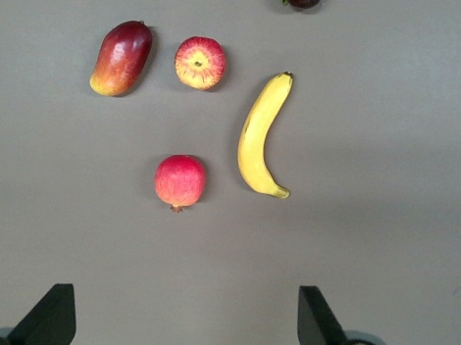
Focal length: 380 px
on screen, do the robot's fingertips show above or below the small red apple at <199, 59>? below
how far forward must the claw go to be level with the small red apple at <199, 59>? ~37.5 cm
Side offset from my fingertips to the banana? 8.6 cm right
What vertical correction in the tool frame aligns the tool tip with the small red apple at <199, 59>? 17.1 cm up
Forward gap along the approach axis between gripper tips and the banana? ~40.0 cm
